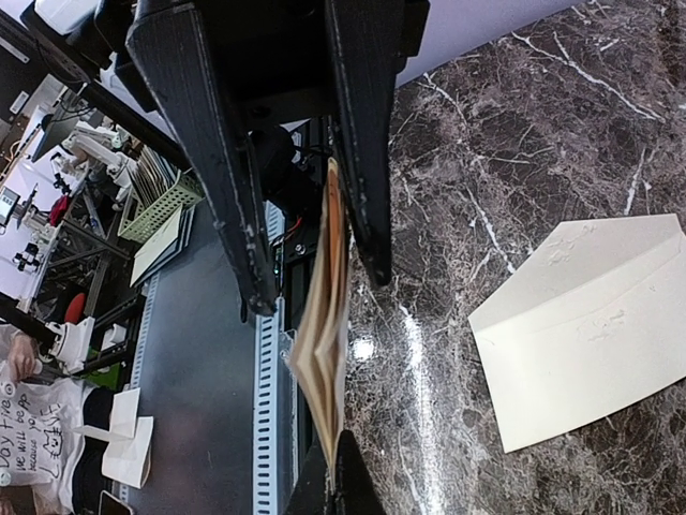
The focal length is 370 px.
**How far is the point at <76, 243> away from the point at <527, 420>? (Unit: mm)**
Roughly 3666 mm

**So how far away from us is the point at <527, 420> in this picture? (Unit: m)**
Roughly 0.243 m

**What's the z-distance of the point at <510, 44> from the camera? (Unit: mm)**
Roughly 441 mm

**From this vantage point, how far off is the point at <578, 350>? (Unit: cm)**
Roughly 24.3 cm

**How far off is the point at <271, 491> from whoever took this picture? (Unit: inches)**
Roughly 13.5 in

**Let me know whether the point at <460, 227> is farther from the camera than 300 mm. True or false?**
True

